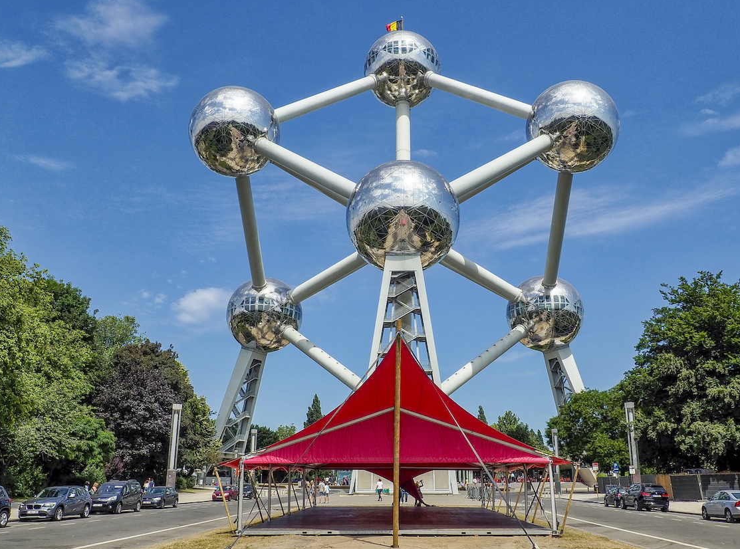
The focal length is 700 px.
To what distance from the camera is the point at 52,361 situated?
3293cm

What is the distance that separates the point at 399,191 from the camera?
73.5 ft

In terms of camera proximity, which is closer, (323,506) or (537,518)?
(537,518)

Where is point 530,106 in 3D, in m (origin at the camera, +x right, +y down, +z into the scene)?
(6.70, -6.99, 29.17)

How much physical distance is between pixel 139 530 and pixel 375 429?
7.71m

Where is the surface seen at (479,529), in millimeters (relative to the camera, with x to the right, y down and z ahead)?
(2542, 5907, 16279)

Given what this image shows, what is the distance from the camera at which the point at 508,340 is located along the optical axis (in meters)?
35.3

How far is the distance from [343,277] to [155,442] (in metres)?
21.0

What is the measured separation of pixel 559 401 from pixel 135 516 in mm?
27191

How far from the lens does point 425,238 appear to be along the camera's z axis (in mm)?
23248

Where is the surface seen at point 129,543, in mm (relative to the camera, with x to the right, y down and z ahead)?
(-5270, 5904, 15417)

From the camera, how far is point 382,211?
886 inches

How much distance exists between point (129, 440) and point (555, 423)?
92.6 ft

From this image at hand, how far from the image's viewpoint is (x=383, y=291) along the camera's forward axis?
2438cm

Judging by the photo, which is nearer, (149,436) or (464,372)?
(464,372)

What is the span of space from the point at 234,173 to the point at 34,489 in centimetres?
2065

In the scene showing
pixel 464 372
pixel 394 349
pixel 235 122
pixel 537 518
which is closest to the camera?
pixel 394 349

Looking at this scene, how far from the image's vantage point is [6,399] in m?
25.8

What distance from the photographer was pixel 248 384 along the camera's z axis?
40.8 meters

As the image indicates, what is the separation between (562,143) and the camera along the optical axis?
91.1ft

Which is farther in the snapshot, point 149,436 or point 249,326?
point 149,436

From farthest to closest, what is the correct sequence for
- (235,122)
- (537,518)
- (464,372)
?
1. (464,372)
2. (235,122)
3. (537,518)

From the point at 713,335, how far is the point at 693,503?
29.9 feet
